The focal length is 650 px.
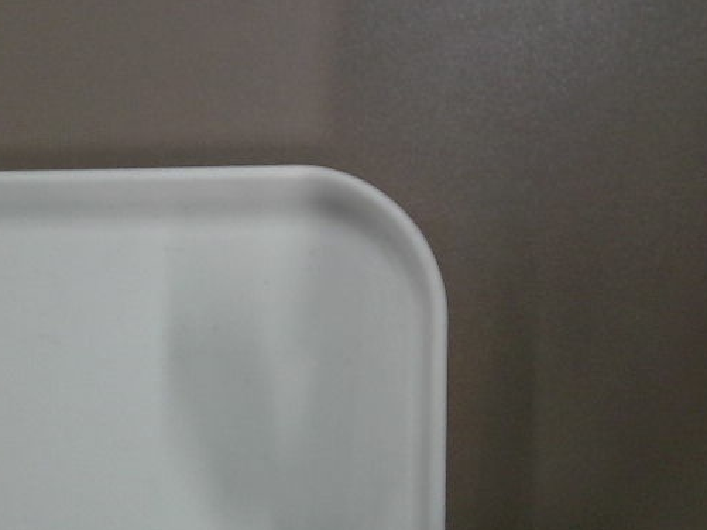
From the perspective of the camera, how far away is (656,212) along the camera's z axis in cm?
15.1

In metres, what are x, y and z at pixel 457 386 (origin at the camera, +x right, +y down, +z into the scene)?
(0.025, 0.029, 0.158)

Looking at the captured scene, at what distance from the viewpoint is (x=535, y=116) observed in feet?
0.51

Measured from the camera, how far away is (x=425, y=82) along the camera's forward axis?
0.16 m

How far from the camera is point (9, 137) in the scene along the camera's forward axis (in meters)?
0.18

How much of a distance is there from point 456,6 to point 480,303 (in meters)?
0.07

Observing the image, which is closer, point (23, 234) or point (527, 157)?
point (527, 157)

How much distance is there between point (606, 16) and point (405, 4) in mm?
47

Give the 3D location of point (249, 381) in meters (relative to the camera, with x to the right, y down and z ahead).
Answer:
(-0.027, 0.030, 0.165)

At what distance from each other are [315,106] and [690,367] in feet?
0.35

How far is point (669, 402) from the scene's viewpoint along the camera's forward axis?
15.0cm

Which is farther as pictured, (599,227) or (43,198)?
(43,198)

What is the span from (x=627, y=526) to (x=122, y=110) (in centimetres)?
16.3

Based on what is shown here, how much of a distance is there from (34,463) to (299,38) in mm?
133

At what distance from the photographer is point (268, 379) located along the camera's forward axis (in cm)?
16.5

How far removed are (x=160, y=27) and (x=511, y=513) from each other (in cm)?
15.2

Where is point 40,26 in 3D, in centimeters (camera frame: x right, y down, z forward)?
(-8.6, -6.6, 17.8)

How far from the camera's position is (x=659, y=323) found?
0.15 metres

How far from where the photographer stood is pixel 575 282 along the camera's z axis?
0.504ft

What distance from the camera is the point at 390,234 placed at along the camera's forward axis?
0.16m
